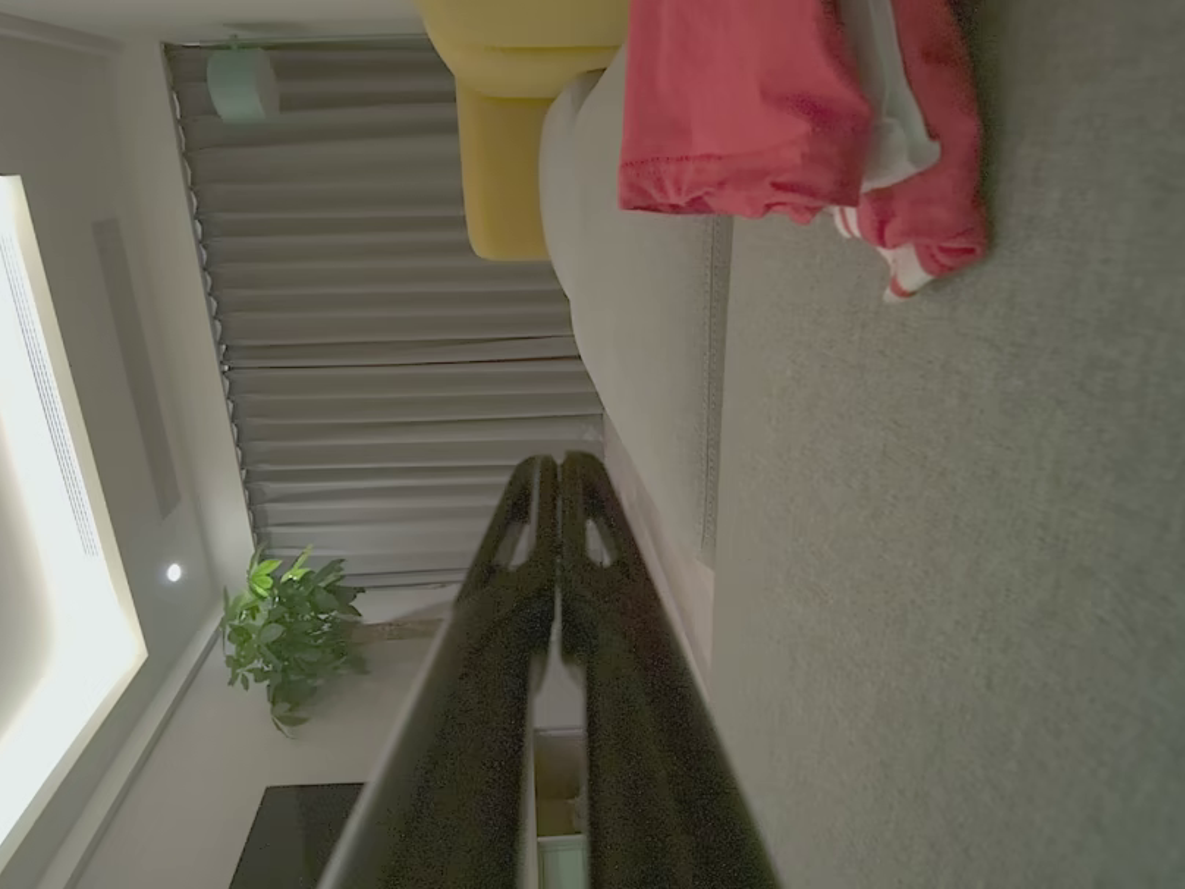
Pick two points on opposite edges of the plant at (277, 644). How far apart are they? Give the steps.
Physical size: about 59.1 cm
Endpoints: (225, 653), (353, 632)
Apparent size = sqrt((353 - 225)^2 + (653 - 632)^2) = 130 px
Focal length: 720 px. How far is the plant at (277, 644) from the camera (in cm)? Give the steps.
Depth = focal length * physical size / apparent size = 720 * 59.1 / 130 = 327.3 cm
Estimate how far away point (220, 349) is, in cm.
371.1
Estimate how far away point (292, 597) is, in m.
3.469
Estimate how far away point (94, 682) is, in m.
2.965
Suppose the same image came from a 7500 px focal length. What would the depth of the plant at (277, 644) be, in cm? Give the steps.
Depth = focal length * physical size / apparent size = 7500 * 59.1 / 130 = 3409.6 cm
